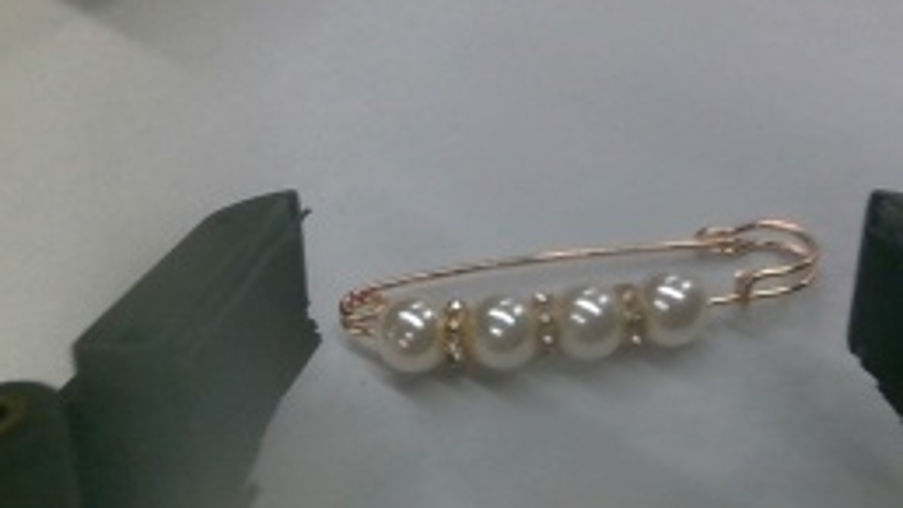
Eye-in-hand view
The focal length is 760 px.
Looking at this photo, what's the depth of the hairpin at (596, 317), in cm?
Around 11.8 centimeters.
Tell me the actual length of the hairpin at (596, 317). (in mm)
Around 76 millimeters.
